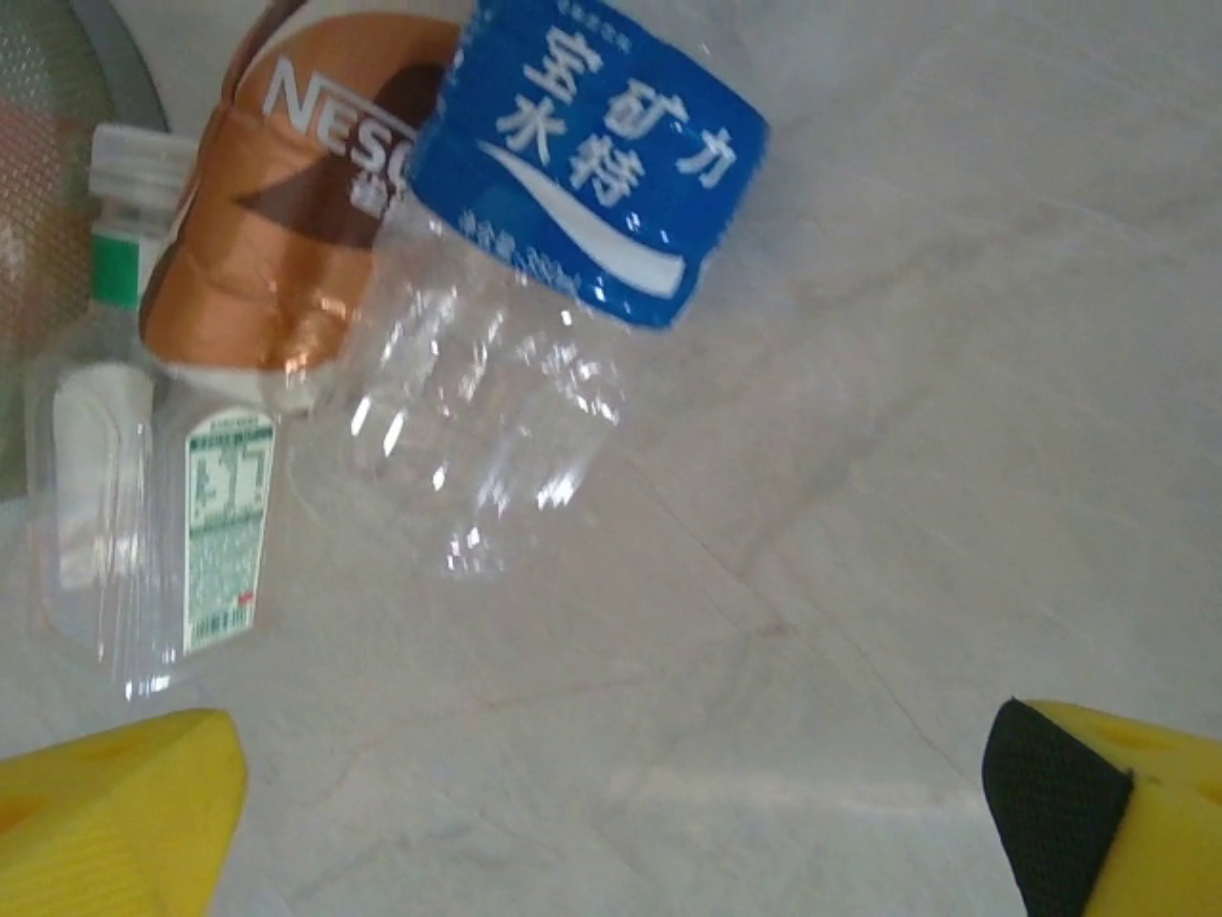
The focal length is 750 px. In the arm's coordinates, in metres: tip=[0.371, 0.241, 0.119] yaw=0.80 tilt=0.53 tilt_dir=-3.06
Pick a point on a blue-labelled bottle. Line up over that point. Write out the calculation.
Blue-labelled bottle: at (587, 161)
Where the gripper would land: (781, 553)
Offset right in the image ≈ -0.023 m
Offset up in the image ≈ 0.082 m
Image right, in the arm's axes = (cos(yaw), sin(yaw)) = (cos(0.80), sin(0.80)) = (0.697, 0.717)
Image up, in the arm's axes = (-sin(yaw), cos(yaw)) = (-0.717, 0.697)
Move = offset right × image right + offset up × image up = -0.023 × (0.697, 0.717) + 0.082 × (-0.717, 0.697) = (-0.075, 0.041) m
Goal = tip + move = (0.371, 0.241) + (-0.075, 0.041) = (0.296, 0.282) m
Distance to move = √((-0.075)² + 0.041²) = 0.085 m
Lined up before the move (within 0.02 m)? 0.085 ≥ 0.02, so no
